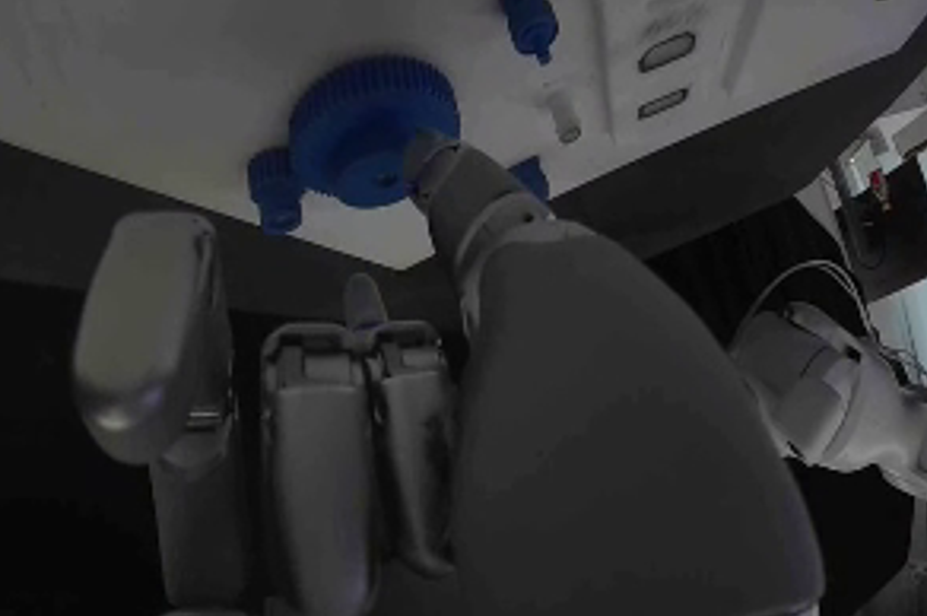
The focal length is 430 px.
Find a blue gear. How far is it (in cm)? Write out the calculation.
Position in the image: (350, 131)
Edges: (315, 189), (427, 64)
Apparent size = √((427 - 315)² + (189 - 64)²) = 168 px
Physical size ≈ 5.1 cm
Distance = focal length · physical size / apparent size = 430 · 5.1 / 168 = 13.1 cm
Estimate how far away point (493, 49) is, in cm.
13.3
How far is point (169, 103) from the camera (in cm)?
10.0
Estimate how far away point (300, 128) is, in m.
0.122
